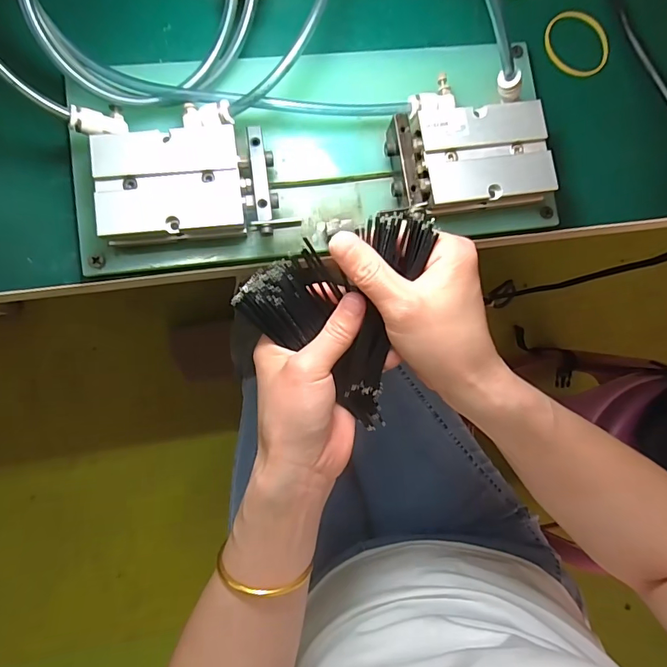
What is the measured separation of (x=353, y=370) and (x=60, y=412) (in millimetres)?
929

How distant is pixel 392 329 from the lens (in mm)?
225

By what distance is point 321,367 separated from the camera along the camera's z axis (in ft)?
0.777

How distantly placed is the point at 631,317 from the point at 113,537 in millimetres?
1419

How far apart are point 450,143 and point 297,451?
0.191m

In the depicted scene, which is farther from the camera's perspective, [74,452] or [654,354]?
[654,354]

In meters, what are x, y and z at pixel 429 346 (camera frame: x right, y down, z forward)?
(0.049, 0.007, 0.221)

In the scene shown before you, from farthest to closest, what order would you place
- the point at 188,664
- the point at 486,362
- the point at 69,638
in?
the point at 69,638 → the point at 188,664 → the point at 486,362

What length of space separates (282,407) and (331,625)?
0.738 feet

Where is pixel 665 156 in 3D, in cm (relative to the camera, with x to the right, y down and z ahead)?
(21.9, -11.6, 28.7)

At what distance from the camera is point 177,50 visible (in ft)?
0.857

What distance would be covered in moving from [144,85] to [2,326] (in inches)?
36.41

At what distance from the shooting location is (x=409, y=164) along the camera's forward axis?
0.239 meters

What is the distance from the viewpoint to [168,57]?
0.856 ft

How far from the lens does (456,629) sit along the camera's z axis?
28.7cm

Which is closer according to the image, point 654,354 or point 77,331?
point 77,331

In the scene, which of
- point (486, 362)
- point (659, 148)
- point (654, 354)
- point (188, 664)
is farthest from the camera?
point (654, 354)

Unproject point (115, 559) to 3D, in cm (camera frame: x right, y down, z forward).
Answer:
(-46.9, 48.6, 93.6)

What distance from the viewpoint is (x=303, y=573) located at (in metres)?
0.261

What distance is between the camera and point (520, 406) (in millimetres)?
234

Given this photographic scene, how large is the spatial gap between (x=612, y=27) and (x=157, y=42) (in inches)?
11.64

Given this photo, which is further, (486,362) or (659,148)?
(659,148)

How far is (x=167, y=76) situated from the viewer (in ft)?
0.781
